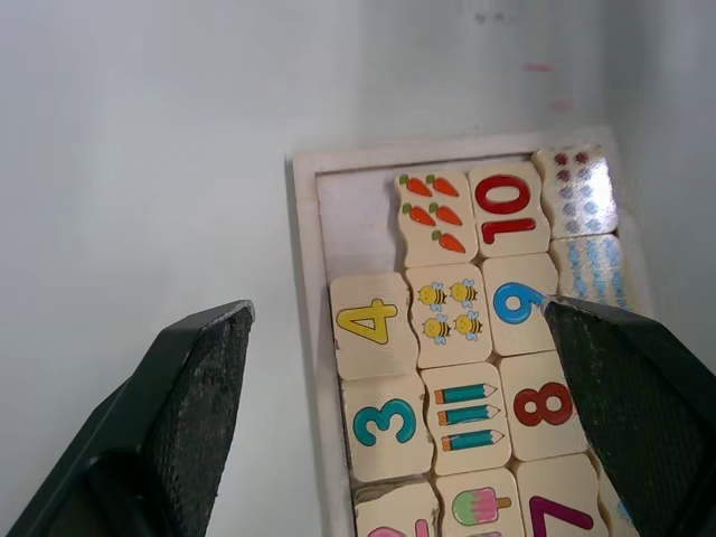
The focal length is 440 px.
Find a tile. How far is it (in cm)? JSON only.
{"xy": [465, 402], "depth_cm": 15.3}
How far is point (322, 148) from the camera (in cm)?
17.0
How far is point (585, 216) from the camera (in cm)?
16.6
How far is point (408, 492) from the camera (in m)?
0.147
